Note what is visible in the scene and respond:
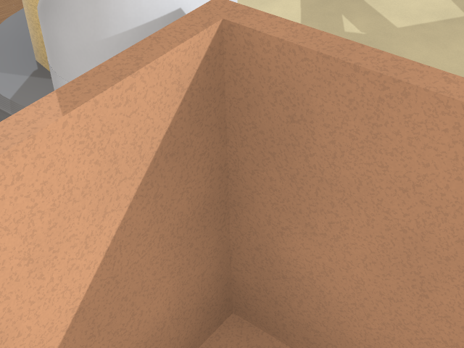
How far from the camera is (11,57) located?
1.097 feet

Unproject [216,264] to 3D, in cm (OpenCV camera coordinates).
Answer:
(-0.5, 3.0, 22.8)

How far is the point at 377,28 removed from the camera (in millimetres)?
422

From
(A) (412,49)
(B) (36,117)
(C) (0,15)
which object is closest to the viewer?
(B) (36,117)

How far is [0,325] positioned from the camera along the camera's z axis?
6.13 inches

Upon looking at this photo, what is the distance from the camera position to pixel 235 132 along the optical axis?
19.9cm

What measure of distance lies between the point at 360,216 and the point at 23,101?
0.179 meters

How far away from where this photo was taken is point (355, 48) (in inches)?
6.50

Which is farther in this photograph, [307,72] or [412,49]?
[412,49]

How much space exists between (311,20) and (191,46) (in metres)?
0.273

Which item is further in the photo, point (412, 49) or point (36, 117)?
point (412, 49)

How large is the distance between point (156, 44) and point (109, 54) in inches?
1.14

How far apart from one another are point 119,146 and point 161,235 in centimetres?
3.9

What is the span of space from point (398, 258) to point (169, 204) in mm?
63

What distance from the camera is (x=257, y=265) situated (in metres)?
0.227

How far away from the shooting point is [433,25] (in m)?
0.424

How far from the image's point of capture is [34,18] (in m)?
0.310

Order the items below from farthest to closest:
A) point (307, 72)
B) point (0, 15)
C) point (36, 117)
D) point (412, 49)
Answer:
point (0, 15) > point (412, 49) > point (307, 72) > point (36, 117)

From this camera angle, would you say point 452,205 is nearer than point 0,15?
Yes

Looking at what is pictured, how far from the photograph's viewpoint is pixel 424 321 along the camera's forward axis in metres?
0.191

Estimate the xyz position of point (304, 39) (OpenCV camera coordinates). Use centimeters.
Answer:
(1.8, -3.3, 16.9)

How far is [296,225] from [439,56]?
23.0 centimetres

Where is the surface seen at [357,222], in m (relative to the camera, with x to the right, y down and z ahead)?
(0.033, 0.013, 0.187)
